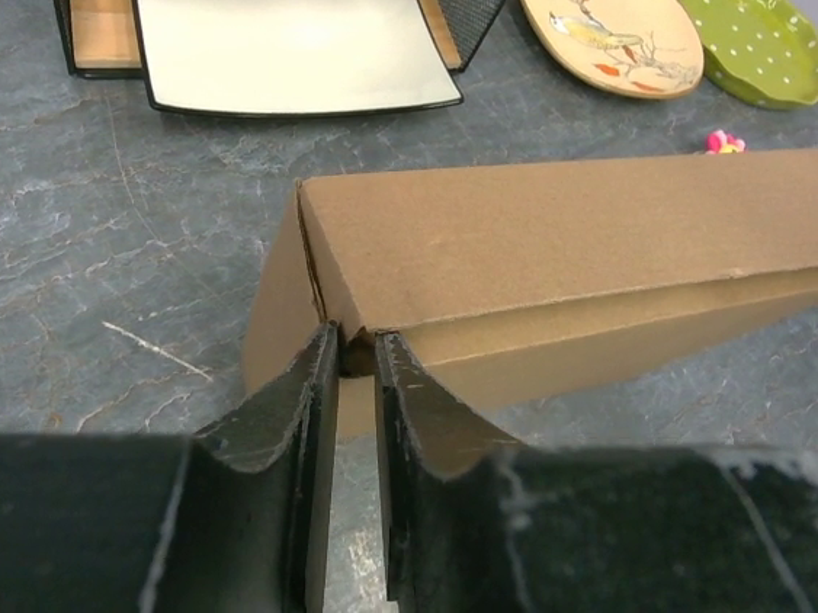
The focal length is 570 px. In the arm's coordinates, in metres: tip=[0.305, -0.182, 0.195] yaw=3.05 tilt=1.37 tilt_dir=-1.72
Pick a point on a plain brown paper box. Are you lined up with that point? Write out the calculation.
Plain brown paper box: at (538, 279)
Going straight down, the gripper lands at: (354, 337)
Error right in the image ≈ 0.053 m
Error up in the image ≈ 0.020 m
Image right, in the arm's axes = (cos(yaw), sin(yaw)) = (cos(3.05), sin(3.05)) = (-0.996, 0.091)
Image up, in the arm's axes = (-sin(yaw), cos(yaw)) = (-0.091, -0.996)
Move = error right * image right + error up * image up = 0.053 * (-0.996, 0.091) + 0.020 * (-0.091, -0.996) = (-0.055, -0.015) m
Target = tip + move = (0.305, -0.182) + (-0.055, -0.015) = (0.250, -0.197) m
Distance to move = sqrt((-0.055)^2 + (-0.015)^2) = 0.057 m
Lined up (within 0.02 m)? 0.057 >= 0.02, so no
